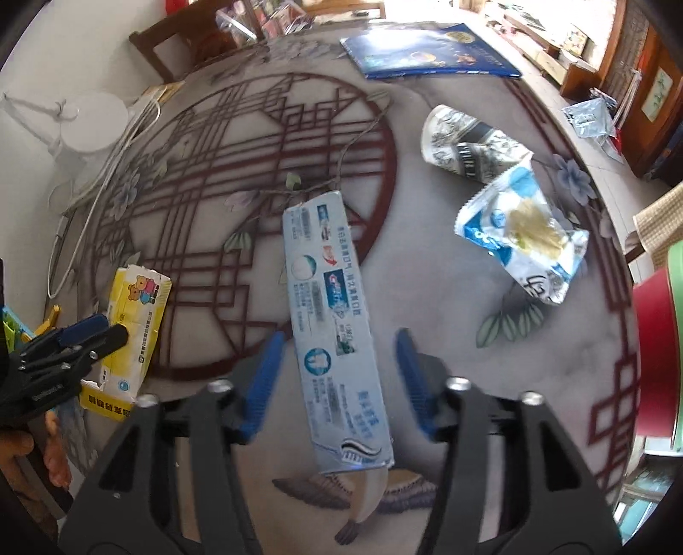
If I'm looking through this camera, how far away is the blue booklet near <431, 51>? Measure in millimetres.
275
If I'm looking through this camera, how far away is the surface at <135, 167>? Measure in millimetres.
303
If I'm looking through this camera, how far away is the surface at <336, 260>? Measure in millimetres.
130
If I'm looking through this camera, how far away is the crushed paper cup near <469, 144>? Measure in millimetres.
152
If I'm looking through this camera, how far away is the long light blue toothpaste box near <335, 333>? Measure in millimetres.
117
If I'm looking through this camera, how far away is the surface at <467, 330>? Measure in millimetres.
154
